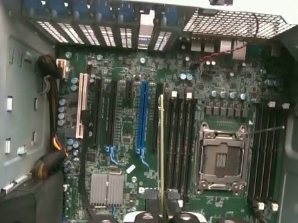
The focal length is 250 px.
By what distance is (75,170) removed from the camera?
349mm

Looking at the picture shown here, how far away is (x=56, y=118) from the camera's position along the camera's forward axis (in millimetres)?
342

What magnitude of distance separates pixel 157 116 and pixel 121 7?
0.531 feet

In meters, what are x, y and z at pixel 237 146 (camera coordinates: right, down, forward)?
(0.125, 0.049, 0.356)

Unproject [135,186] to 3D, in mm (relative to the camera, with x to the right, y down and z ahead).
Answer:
(-19, 106, 353)

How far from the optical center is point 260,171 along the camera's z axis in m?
0.362

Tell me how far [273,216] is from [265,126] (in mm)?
135

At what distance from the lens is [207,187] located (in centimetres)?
35.4

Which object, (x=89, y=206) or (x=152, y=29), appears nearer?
(x=152, y=29)

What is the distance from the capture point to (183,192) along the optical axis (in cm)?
35.4

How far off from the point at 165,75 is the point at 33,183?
21.2 centimetres

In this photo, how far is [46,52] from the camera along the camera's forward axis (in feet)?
1.014

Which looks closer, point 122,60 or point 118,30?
point 118,30

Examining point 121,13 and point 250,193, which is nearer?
point 121,13

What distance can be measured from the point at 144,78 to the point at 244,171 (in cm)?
19.5

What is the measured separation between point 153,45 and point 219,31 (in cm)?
8.0

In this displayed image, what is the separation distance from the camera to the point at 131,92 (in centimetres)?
34.1

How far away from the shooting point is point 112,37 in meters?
0.293

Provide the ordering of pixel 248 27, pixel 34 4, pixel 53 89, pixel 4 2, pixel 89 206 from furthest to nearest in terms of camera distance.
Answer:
pixel 89 206 > pixel 53 89 > pixel 248 27 > pixel 34 4 > pixel 4 2

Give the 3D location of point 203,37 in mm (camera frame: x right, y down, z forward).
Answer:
(70, -95, 331)

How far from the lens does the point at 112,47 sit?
340 mm

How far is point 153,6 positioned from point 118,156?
0.206 m

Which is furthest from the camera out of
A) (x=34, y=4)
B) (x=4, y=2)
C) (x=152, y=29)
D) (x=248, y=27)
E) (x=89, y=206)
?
(x=89, y=206)
